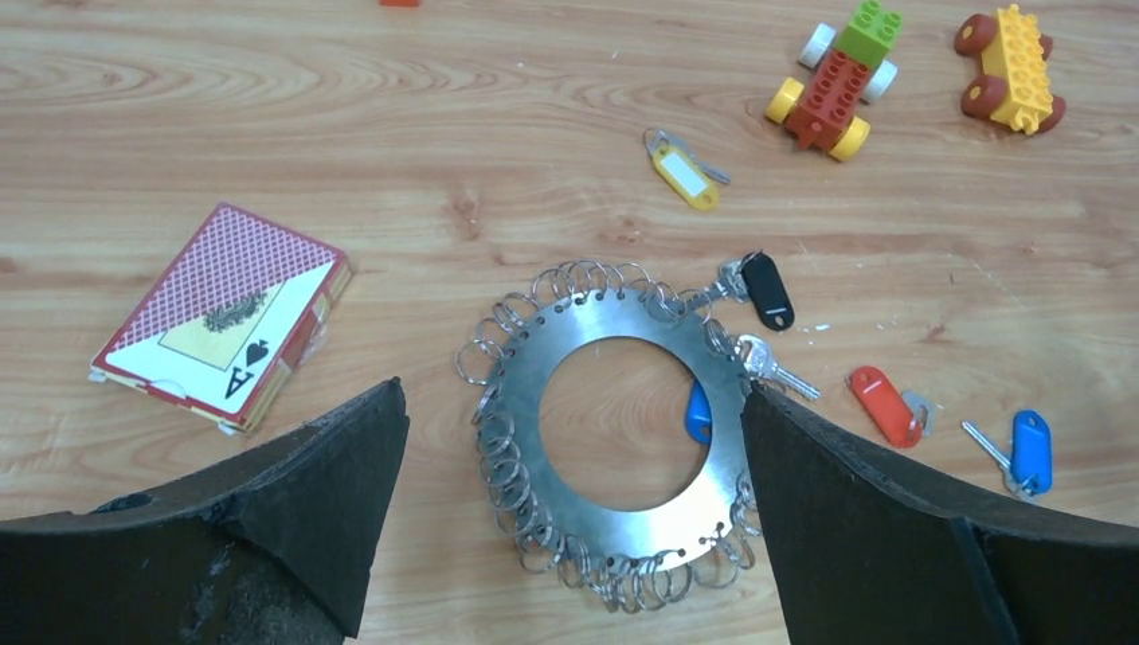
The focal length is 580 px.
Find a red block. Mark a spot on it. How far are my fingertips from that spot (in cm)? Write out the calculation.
Where the fingertips would meet: at (574, 396), depth: about 14.9 cm
Red block: at (819, 117), depth: about 35.3 cm
Ahead = object depth - fingertip depth = 35.3 - 14.9 = 20.4 cm
Right of the fingertips: about 14.8 cm
Down from the fingertips: about -14.6 cm
Straight-line distance = sqrt(ahead^2 + right^2 + down^2) = sqrt(20.4^2 + 14.8^2 + (-14.6)^2) = 29.1 cm
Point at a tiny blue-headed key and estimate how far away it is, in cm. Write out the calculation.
Position in the image: (697, 415)
Opposite edges: (698, 383), (698, 442)
Size in pixels = 442 - 383 = 59 px
True size: about 3.0 cm
Depth = focal length * true size / size in pixels = 580 * 3.0 / 59 = 29.5 cm
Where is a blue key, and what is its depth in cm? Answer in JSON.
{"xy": [1030, 466], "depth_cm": 31.3}
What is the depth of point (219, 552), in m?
0.070
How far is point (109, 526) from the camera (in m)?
0.060
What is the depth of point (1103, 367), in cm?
35.7
